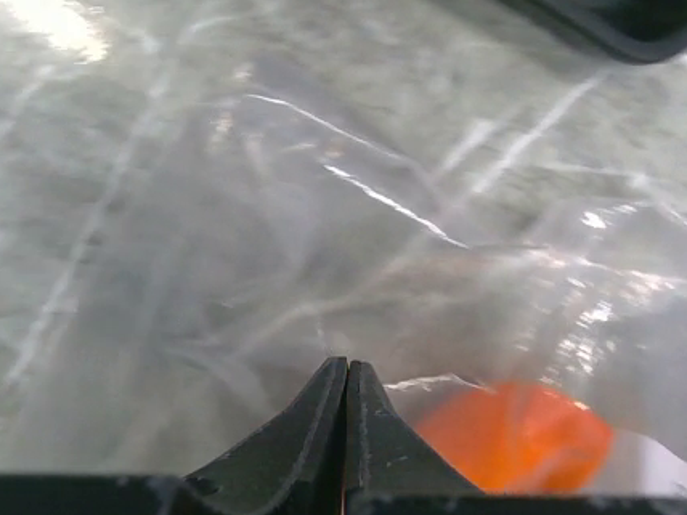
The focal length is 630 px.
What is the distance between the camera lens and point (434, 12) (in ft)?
0.560

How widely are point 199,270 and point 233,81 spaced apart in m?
0.046

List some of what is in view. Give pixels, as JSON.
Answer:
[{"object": "orange", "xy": [512, 430]}]

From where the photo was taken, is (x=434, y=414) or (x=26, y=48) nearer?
(x=26, y=48)

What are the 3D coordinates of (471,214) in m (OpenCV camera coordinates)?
(0.039, -0.013, 0.189)

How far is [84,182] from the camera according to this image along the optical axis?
0.143m

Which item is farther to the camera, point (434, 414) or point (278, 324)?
point (434, 414)

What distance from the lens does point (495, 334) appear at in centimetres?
20.3

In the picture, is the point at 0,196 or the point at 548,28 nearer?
the point at 0,196

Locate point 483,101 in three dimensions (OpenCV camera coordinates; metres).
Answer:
(0.041, -0.045, 0.183)

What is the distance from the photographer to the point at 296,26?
15.6 centimetres

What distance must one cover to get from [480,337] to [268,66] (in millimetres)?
105

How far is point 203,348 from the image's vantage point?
0.162 m

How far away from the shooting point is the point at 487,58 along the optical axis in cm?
18.1

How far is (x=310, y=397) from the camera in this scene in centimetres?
11.4

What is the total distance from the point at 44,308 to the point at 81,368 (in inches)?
0.66

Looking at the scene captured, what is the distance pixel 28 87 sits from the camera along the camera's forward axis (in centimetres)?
13.5
